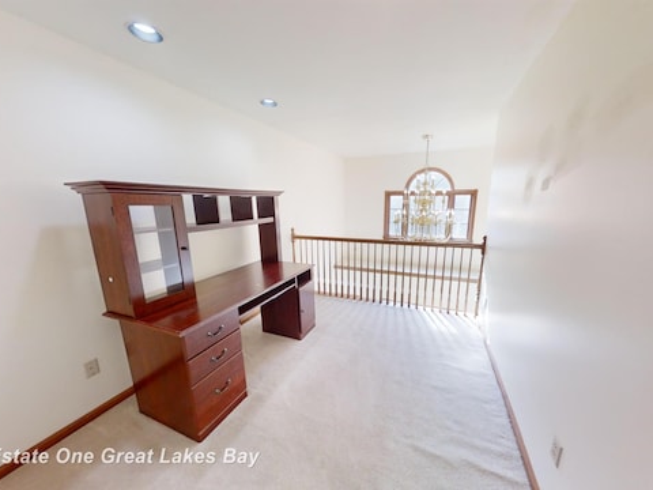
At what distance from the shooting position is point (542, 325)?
1.34 meters

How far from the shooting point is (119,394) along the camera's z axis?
2.13 m

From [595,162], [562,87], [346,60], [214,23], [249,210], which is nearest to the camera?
[595,162]

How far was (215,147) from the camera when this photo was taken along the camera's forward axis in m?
2.80

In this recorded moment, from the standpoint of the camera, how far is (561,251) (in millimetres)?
1177

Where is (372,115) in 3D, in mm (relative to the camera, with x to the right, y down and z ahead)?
(579, -1536, 2999)

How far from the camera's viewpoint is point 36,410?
1.75m

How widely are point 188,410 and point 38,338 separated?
0.99m

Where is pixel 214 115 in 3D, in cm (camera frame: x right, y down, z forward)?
(-109, -132, 274)

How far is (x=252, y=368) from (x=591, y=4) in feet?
10.5

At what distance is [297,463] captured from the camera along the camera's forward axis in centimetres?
154

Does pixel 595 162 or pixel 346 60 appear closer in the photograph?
pixel 595 162

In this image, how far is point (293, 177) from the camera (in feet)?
13.4

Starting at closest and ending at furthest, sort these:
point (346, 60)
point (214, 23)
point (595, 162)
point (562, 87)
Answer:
point (595, 162), point (562, 87), point (214, 23), point (346, 60)

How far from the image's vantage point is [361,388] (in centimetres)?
209

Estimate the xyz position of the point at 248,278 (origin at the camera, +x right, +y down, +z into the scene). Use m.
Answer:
(-0.72, 0.32, 2.58)

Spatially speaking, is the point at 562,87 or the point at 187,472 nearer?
the point at 562,87

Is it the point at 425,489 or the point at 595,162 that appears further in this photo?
the point at 425,489

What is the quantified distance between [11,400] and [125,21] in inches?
88.7

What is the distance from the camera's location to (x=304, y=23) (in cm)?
150

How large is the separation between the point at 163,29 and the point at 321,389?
8.74 ft

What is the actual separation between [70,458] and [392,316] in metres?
2.92

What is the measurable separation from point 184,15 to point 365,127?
2432 millimetres
